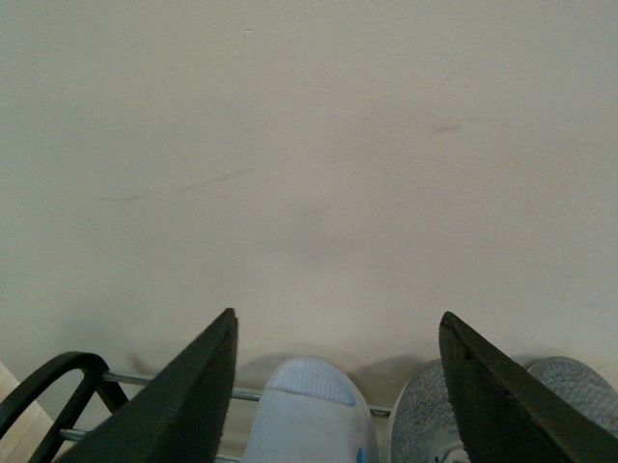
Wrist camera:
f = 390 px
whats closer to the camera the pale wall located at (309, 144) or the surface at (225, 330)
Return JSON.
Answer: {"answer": "surface at (225, 330)"}
